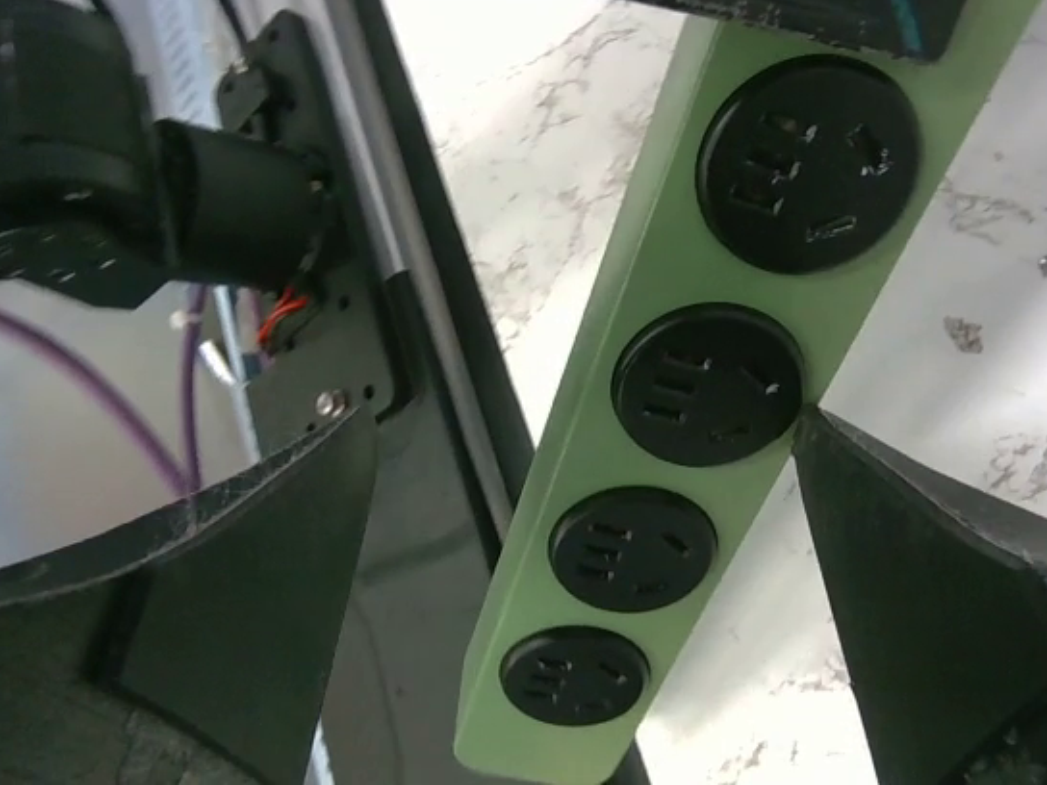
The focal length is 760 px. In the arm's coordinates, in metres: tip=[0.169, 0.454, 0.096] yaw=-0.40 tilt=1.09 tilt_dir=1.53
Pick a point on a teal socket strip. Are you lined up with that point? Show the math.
Teal socket strip: pixel (664, 264)
Spot straight below the gripper: (585, 429)
Offset right in the image ≈ 0.025 m
Offset up in the image ≈ 0.029 m
Image right, in the arm's axes = (cos(yaw), sin(yaw)) = (cos(-0.40), sin(-0.40)) = (0.921, -0.389)
Image up, in the arm's axes = (-sin(yaw), cos(yaw)) = (0.389, 0.921)
Move = offset right * image right + offset up * image up = 0.025 * (0.921, -0.389) + 0.029 * (0.389, 0.921) = (0.034, 0.017) m
Goal = tip + move = (0.169, 0.454) + (0.034, 0.017) = (0.203, 0.471) m
Distance to move = sqrt(0.034^2 + 0.017^2) = 0.038 m
Lined up (within 0.02 m)? 0.038 >= 0.02, so no
